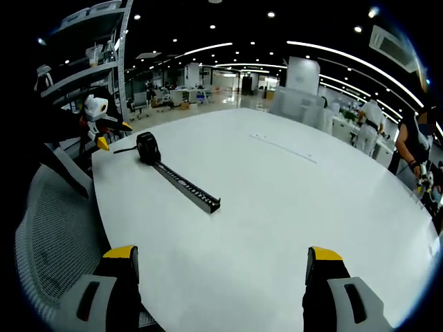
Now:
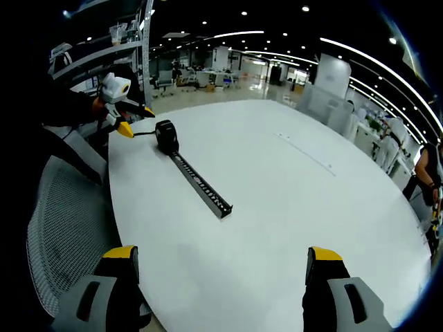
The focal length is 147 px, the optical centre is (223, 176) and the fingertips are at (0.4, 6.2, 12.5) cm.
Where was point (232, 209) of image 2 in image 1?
[220, 203]
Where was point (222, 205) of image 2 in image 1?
[210, 201]
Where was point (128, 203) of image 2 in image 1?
[115, 211]
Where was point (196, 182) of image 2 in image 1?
[181, 184]
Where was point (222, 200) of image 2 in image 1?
[209, 196]
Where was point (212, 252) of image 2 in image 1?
[207, 248]
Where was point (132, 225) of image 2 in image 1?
[121, 231]
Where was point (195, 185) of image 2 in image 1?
[180, 187]
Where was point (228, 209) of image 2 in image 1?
[216, 203]
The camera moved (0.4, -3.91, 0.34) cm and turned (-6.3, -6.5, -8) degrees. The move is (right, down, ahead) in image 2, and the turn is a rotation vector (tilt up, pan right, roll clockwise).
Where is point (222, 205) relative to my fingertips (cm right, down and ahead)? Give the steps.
In image 1: (210, 201)
Lens distortion: small
Corrected for the turn = (210, 201) rotated by (6.3, 6.5, 8) degrees = (225, 184)
Parallax in y = 184 − 205 = -21 px
Pixels from centre = 184 − 176 = 8 px
Depth = (focal length × move down − pixels from centre × move ahead) / parallax = (147 × (-3.91) − 8 × 0.34) / (-21) = (-574.77 − 2.72) / (-21) = -577.49 / (-21) = 27.5 cm
Right of the camera = (x − centre x) × depth / focal length = (222 − 223) × 27.5 / 147 = -0.2 cm
Down from the camera = (y − centre y) × depth / focal length = (205 − 176) × 27.5 / 147 = 5.4 cm
Offset = (right, down, depth) − fingertips = (-0.2, 5.4, 27.5) − (0.4, 6.2, 12.5) = (-0.6, -0.8, 15.0) cm
Would closing now pinch that exact spot? no
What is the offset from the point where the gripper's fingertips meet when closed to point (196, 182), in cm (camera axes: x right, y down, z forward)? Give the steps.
In image 1: (181, 184)
Lens distortion: small
Corrected for the turn = (181, 184) rotated by (6.3, 6.5, 8) degrees = (199, 163)
Parallax in y = 163 − 182 = -19 px
Pixels from centre = 163 − 176 = -13 px
Depth = (focal length × move down − pixels from centre × move ahead) / parallax = (147 × (-3.91) − (-13) × 0.34) / (-19) = (-574.77 − (-4.42)) / (-19) = -570.35 / (-19) = 30.0 cm
Right of the camera = (x − centre x) × depth / focal length = (196 − 223) × 30.0 / 147 = -5.5 cm
Down from the camera = (y − centre y) × depth / focal length = (182 − 176) × 30.0 / 147 = 1.2 cm
Offset = (right, down, depth) − fingertips = (-5.5, 1.2, 30.0) − (0.4, 6.2, 12.5) = (-5.9, -5.0, 17.5) cm
Would closing now pinch that exact spot? no
